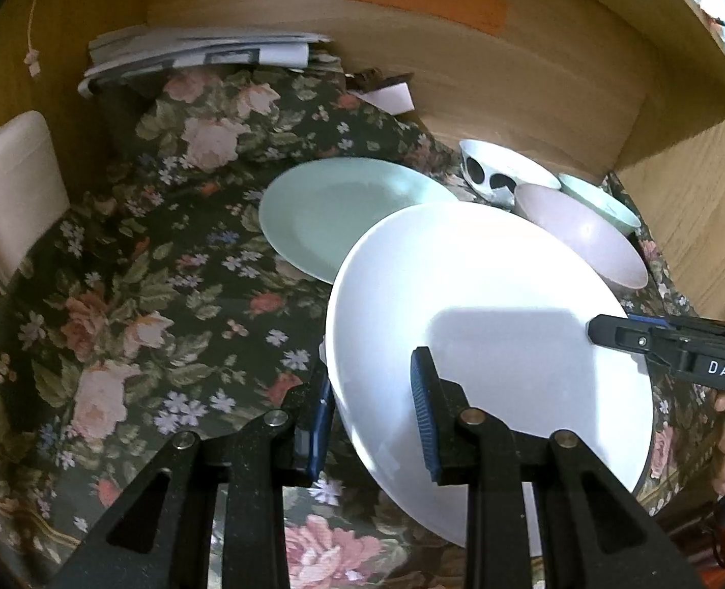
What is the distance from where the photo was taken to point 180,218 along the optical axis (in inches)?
8.91

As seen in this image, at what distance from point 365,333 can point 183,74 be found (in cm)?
25.2

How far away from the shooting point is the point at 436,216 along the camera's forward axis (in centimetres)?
16.8

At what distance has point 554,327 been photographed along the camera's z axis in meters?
0.160

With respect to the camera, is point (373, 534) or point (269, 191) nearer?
point (373, 534)

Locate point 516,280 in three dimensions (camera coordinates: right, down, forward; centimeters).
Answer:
(9.3, -0.8, 17.3)

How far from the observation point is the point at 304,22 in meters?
0.257

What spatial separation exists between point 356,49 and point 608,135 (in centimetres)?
43.4

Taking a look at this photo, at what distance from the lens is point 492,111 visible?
1.161 feet

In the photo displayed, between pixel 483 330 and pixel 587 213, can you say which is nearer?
pixel 483 330

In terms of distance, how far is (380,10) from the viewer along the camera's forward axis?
25.1 centimetres

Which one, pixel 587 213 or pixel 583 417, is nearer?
pixel 583 417

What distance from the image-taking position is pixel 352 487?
0.409 feet

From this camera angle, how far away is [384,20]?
0.858ft

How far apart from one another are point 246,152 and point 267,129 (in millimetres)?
28

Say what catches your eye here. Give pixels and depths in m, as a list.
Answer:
- white plate (483, 307): 0.162 m
- matt floral cloth (137, 307): 0.166 m

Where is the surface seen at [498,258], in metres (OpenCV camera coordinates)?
(0.082, -0.021, 0.175)

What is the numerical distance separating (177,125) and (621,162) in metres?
0.654
